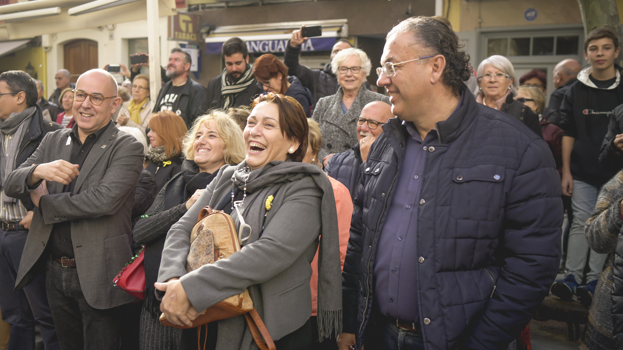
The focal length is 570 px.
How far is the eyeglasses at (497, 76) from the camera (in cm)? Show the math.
Edge pixels: (480, 76), (510, 76)
True span ≈ 24.7 cm
Span in the image = 510 - 480 = 30 px
Depth = focal length · true span / span in the image = 570 · 24.7 / 30 = 469.3 cm
